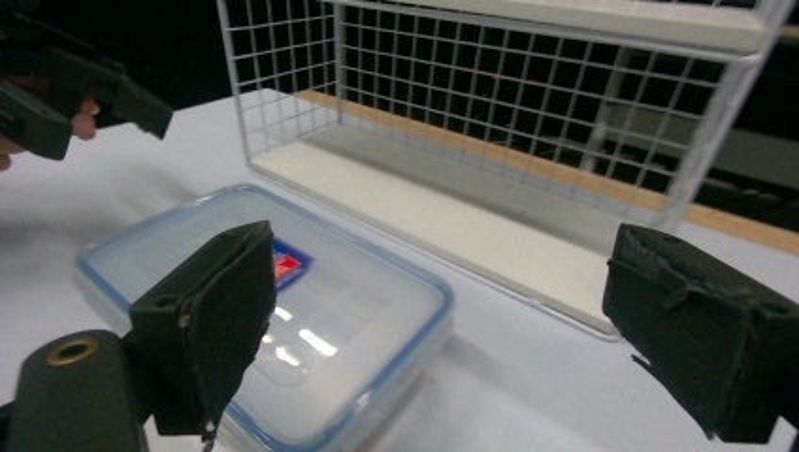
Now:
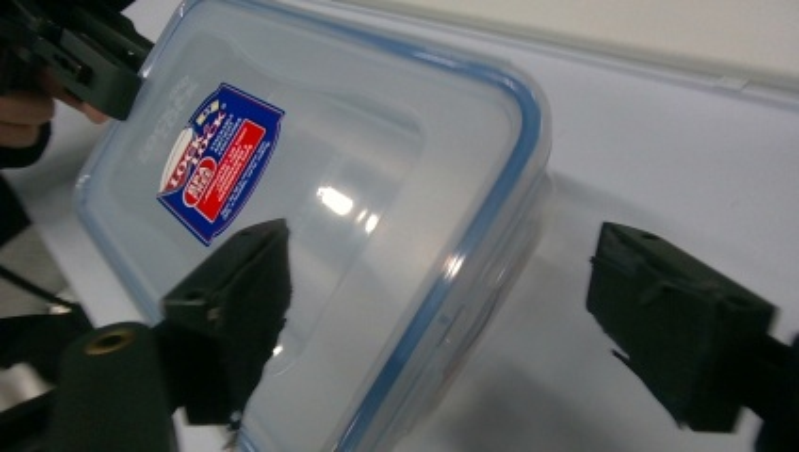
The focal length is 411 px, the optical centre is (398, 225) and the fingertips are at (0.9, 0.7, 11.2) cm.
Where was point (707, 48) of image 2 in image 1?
[523, 278]
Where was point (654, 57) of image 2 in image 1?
[497, 277]
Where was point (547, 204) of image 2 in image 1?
[436, 360]
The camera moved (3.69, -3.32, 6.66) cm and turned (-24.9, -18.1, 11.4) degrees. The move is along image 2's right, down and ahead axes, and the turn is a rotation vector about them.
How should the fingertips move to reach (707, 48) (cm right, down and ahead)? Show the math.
In image 1: (523, 278)
Lens distortion: small, but there's too little parallax to triangulate reliably
Depth ≈ 18.6 cm
Right of the camera = (x - centre x) × depth / focal length = (707 - 398) × 18.6 / 411 = 14.0 cm
Down from the camera = (y - centre y) × depth / focal length = (48 - 225) × 18.6 / 411 = -8.0 cm
From the fingertips = (right, down, depth) - fingertips = (14.0, -8.0, 18.6) - (0.9, 0.7, 11.2) = (13.1, -8.7, 7.4) cm
Between the fingers? no
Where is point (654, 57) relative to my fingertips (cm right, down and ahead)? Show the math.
In image 1: (497, 277)
Lens distortion: small, but there's too little parallax to triangulate reliably
Depth ≈ 19.8 cm
Right of the camera ≈ 12.5 cm
Down from the camera ≈ -8.2 cm
From the fingertips = (right, down, depth) - fingertips = (12.5, -8.2, 19.8) - (0.9, 0.7, 11.2) = (11.6, -8.9, 8.6) cm
Between the fingers? no
